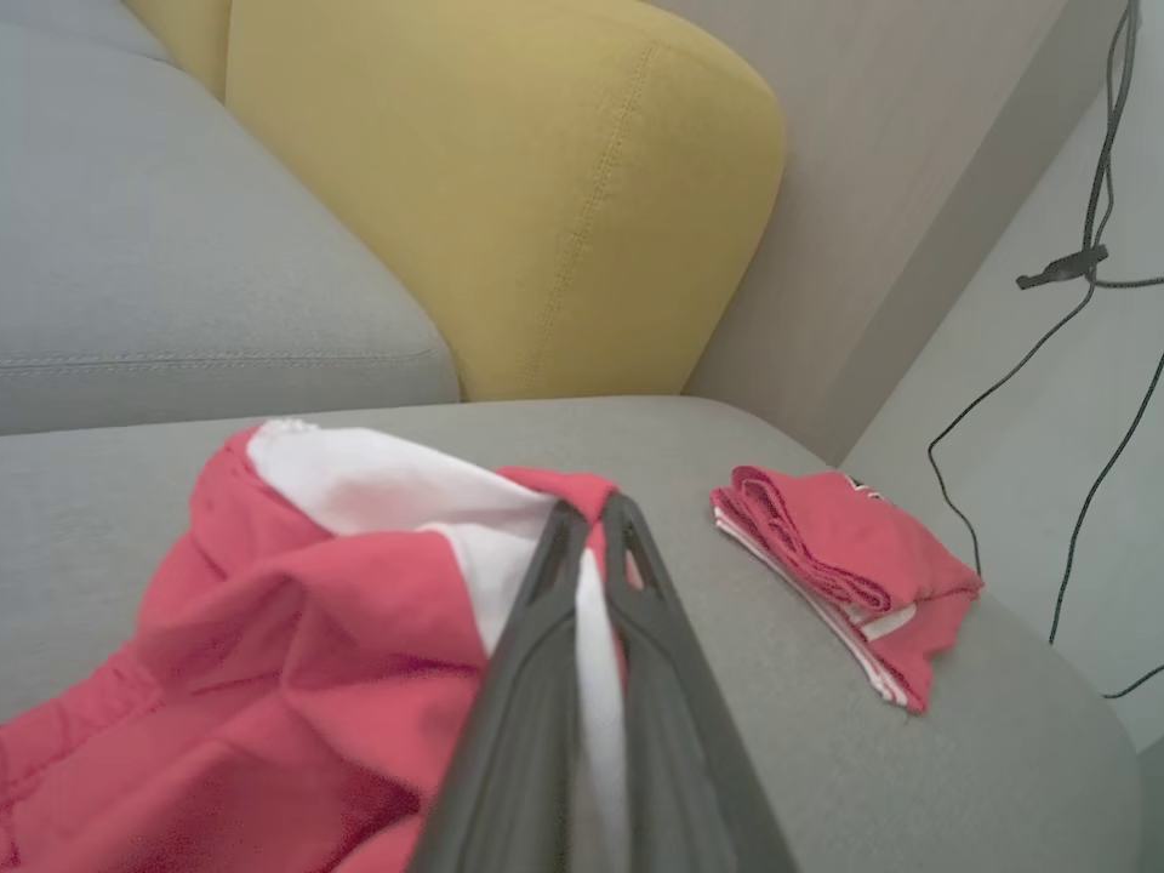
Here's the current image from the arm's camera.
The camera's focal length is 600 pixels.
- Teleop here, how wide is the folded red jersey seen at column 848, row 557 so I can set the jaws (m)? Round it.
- About 0.16 metres.
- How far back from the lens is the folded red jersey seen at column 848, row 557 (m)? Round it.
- About 0.38 metres.
